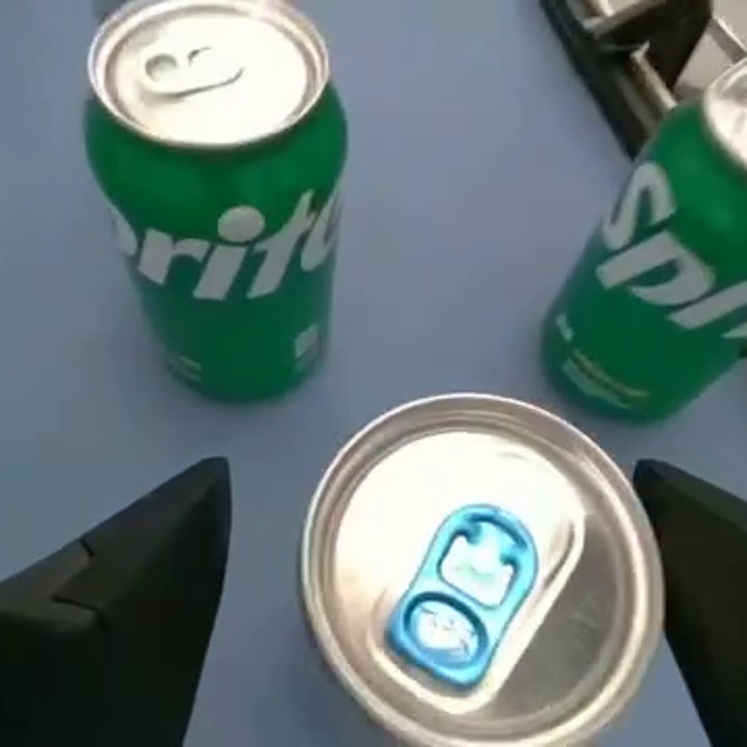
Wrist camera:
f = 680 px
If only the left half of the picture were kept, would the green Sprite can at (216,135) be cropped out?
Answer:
no
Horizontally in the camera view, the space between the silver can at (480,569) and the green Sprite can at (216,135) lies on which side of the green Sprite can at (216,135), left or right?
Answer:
right
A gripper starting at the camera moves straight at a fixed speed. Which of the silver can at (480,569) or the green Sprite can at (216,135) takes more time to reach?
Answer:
the green Sprite can
